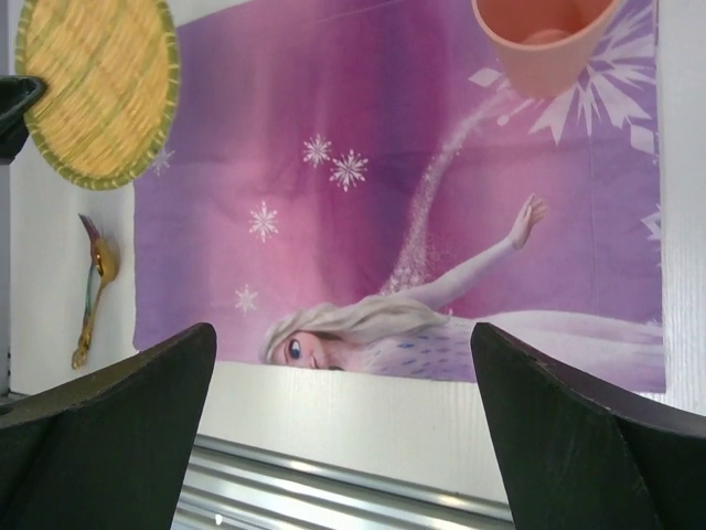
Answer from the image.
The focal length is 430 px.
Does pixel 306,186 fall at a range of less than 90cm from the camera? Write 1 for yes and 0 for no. 1
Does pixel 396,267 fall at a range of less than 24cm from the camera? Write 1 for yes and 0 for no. 0
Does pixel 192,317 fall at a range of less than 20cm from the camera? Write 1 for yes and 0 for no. 0
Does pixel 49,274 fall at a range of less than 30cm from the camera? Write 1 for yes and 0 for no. 0
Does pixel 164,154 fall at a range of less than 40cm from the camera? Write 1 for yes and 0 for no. 0
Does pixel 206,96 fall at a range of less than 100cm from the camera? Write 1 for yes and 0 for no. 1
